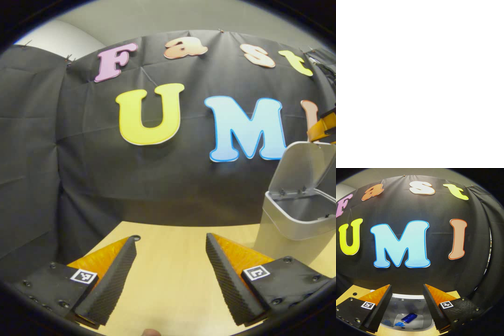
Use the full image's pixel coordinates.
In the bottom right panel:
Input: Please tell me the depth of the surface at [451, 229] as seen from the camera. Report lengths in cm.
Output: About 40.6 centimetres.
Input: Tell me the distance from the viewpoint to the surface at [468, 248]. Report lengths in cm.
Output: About 45.8 centimetres.
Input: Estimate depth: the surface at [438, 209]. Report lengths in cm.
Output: About 38.1 centimetres.
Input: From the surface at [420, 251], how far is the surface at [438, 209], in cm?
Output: About 30.6 centimetres.
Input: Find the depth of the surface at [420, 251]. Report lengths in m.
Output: About 0.400 metres.
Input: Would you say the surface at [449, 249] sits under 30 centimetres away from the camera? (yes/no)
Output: No.
